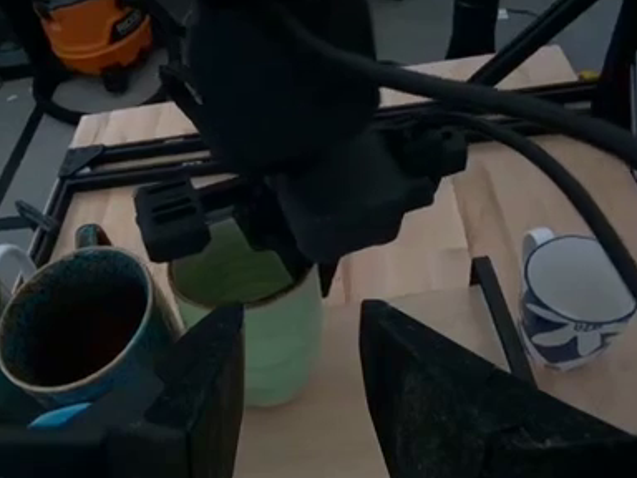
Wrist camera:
Operator: If the image is cropped to the columns between its right edge and the light blue mug at <578, 302>'s center, is the green mug at <231, 274>'s center inside the crop?
Robot: no
Operator: Would moving the light blue mug at <578, 302> rightward in the camera view bring it horizontally closer to the green mug at <231, 274>?
Robot: no
